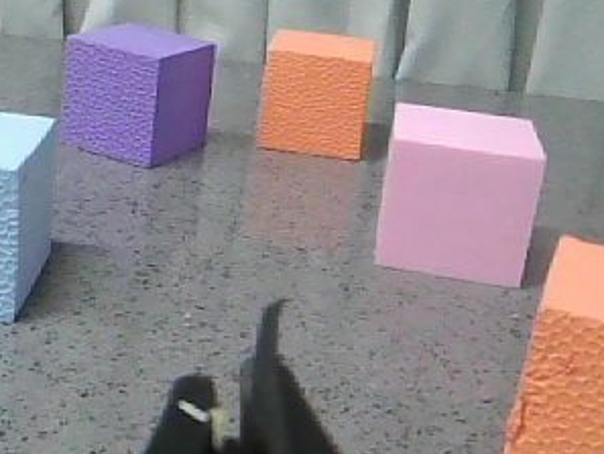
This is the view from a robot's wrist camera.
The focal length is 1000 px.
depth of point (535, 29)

Roughly 77.9cm

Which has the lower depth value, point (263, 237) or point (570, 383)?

Point (570, 383)

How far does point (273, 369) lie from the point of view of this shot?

Roughly 11.6cm

